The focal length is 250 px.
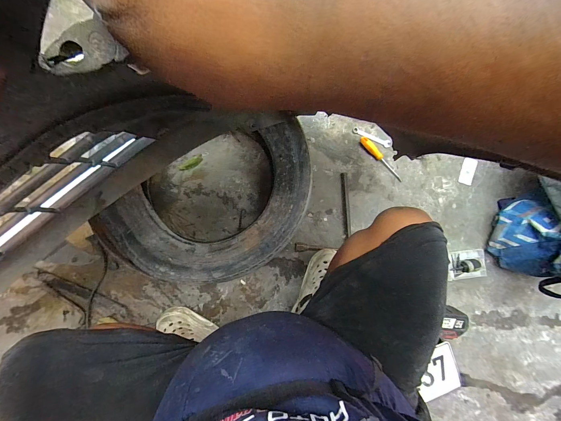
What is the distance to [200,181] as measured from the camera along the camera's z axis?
0.759 meters

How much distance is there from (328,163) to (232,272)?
43.7 cm

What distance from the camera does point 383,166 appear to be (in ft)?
2.539

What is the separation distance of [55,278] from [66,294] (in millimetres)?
58

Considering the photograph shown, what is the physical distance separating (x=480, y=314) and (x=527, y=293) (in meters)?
0.169

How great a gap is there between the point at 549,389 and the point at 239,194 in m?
1.286

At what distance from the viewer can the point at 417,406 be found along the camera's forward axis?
16.21 inches

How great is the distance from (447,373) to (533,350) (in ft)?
1.527

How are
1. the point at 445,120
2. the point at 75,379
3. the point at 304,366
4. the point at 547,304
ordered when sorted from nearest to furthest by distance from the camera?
1. the point at 304,366
2. the point at 75,379
3. the point at 445,120
4. the point at 547,304

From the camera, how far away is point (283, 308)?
0.776m

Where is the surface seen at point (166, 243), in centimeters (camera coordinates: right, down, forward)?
(-28.7, 8.3, 62.7)

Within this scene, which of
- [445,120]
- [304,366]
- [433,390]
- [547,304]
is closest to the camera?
[304,366]

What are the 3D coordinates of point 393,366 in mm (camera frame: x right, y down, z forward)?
(175, 242, 384)

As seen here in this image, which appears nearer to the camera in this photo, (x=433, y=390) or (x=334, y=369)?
(x=334, y=369)

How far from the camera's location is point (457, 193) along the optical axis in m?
0.779

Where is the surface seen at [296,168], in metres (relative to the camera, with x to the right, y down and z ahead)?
(0.039, -0.100, 0.589)

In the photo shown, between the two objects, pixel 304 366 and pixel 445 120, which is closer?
pixel 304 366

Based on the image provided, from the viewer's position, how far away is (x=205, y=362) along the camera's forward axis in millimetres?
320

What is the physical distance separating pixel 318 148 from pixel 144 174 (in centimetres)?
49.3

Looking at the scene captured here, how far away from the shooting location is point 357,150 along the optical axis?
2.505 feet

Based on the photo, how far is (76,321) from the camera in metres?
0.737

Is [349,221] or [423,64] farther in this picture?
[349,221]

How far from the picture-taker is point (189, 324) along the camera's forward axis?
705 mm
